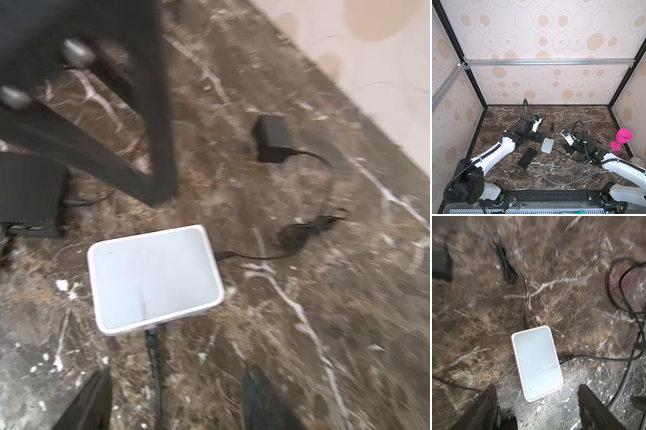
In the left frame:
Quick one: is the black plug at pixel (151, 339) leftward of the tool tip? yes
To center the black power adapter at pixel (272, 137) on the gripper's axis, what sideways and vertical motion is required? 4.4 inches right / 1.6 inches up
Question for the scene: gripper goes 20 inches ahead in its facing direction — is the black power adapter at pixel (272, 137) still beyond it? no
